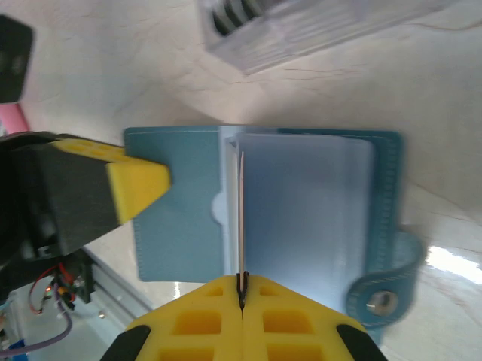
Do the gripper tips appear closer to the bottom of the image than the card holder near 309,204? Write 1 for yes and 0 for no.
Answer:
1
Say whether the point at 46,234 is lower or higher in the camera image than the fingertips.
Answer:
higher
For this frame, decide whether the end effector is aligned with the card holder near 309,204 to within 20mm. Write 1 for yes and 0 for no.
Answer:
0
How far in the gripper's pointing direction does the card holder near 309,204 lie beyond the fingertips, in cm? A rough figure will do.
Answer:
5
